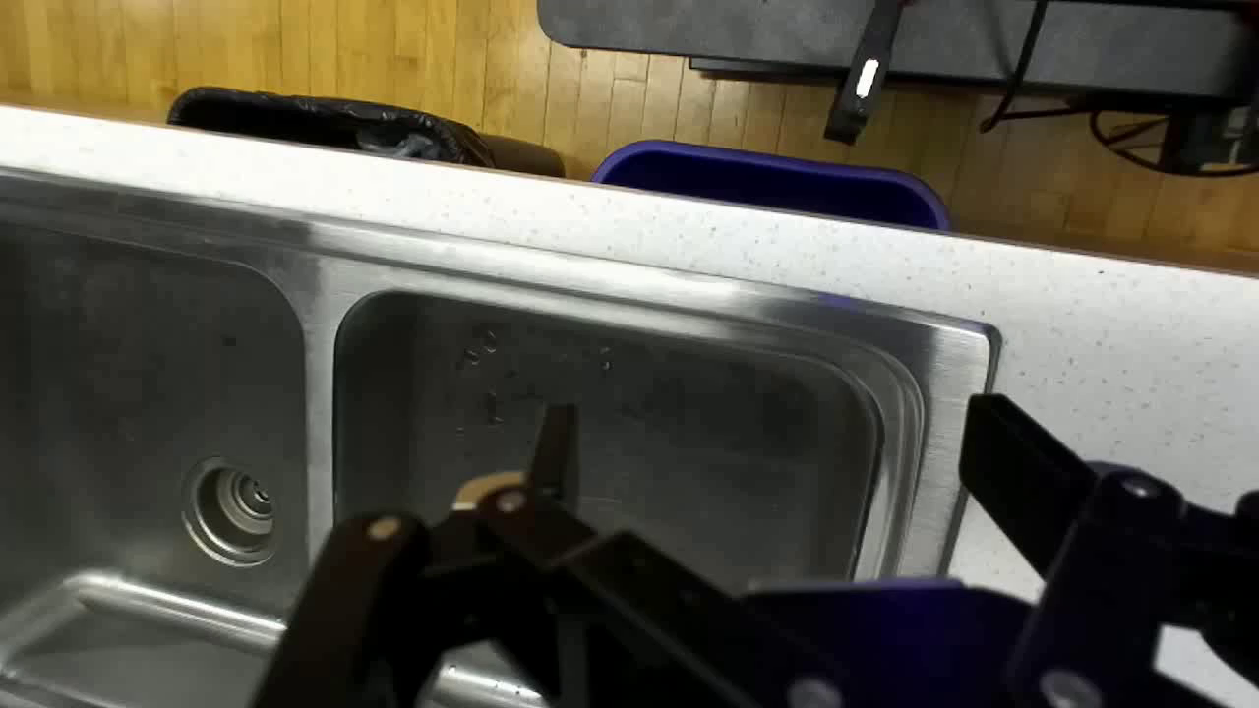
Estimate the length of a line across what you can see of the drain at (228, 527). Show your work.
Physical size ~ 10.1 cm
Edges: (228, 463), (228, 563)
Apparent size = 563 - 463 = 100 px
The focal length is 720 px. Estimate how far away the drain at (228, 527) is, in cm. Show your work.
Distance from the camera = focal length * physical size / apparent size = 720 * 10.1 / 100 = 72.7 cm
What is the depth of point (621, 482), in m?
0.604
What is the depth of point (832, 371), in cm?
43.0
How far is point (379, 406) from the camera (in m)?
0.555
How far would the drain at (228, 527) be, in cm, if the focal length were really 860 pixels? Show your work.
Distance from the camera = focal length * physical size / apparent size = 860 * 10.1 / 100 = 86.9 cm
